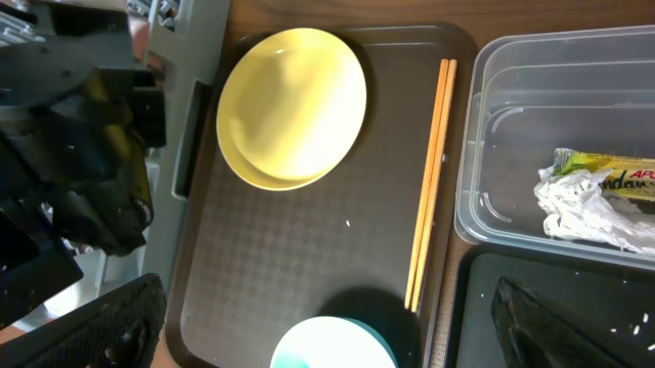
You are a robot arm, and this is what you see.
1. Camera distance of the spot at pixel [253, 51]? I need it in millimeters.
395
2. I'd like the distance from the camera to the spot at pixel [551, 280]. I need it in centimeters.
26.6
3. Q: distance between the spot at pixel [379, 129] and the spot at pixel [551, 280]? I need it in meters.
0.200
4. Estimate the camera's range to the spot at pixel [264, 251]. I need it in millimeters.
371
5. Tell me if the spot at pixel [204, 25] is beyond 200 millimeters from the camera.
Yes
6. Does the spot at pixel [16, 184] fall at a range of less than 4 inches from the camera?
No
